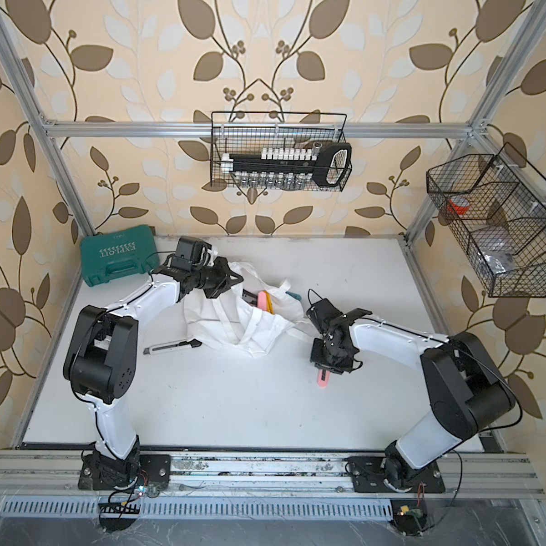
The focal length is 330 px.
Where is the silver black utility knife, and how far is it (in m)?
(177, 344), 0.955 m
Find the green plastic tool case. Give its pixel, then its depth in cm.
(131, 251), 112.2 cm
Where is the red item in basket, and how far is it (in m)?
(458, 204), 0.887 m
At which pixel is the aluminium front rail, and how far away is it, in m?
(471, 475), 0.763 m
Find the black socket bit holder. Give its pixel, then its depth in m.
(268, 169), 0.870 m
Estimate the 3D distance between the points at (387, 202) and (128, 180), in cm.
87.4
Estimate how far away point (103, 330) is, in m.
0.54
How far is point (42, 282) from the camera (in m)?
0.97
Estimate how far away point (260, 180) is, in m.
0.89
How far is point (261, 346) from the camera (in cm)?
92.5
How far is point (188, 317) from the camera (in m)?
1.00
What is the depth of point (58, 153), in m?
1.00
